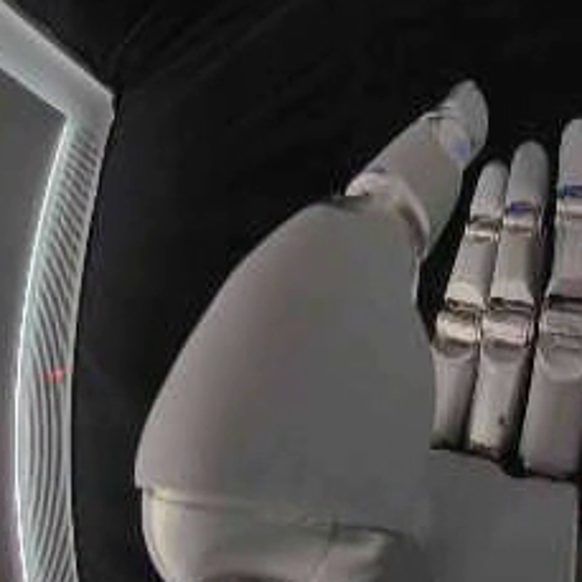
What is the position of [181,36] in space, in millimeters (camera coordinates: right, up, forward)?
(-487, 788, 1250)

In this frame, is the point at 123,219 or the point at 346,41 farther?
the point at 123,219

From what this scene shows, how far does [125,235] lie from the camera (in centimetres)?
116.9

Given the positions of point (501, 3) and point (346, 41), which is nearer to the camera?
point (501, 3)

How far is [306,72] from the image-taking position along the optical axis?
0.796 metres

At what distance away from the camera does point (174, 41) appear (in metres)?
1.286

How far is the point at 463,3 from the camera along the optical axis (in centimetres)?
57.1

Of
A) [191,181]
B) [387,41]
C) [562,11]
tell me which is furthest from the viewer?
[191,181]

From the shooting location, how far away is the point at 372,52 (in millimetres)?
689

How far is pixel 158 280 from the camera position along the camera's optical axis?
0.992m

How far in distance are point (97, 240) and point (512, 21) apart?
147.7cm

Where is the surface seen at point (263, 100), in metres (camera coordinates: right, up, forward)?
(-0.088, 0.395, 0.868)

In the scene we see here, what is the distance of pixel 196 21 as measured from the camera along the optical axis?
1208mm

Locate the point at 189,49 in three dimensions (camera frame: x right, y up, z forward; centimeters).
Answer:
(-42.1, 70.1, 118.3)

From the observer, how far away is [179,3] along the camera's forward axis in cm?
117.3

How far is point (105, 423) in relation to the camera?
42.49 inches

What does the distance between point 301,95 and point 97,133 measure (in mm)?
1130

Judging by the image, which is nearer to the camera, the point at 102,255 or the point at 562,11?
the point at 562,11

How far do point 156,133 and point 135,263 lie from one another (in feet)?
1.241

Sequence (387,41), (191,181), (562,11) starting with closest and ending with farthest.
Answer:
(562,11) < (387,41) < (191,181)

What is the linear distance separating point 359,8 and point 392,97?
10.61 inches

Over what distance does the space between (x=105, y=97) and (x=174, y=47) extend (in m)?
0.443

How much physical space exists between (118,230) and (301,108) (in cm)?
80.3
